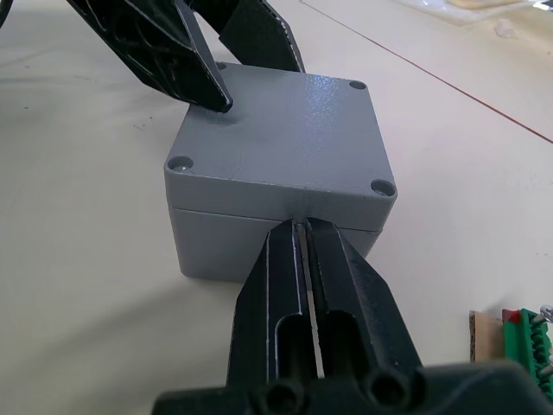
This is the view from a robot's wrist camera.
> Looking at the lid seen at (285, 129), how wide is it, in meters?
0.067 m
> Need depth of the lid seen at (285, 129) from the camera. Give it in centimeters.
11.3 cm
